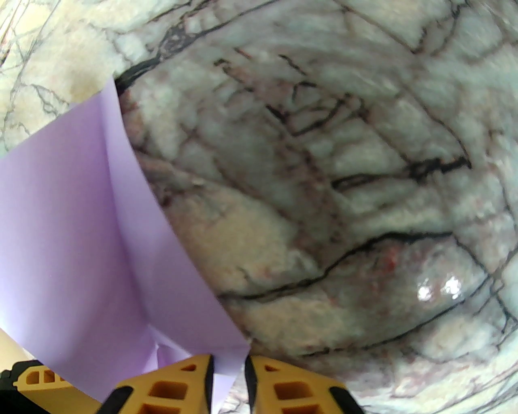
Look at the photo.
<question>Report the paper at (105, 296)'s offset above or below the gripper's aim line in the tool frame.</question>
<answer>19mm up</answer>
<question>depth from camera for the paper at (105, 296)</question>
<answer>84mm</answer>
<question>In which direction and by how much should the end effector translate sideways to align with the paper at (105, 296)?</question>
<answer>48mm left</answer>
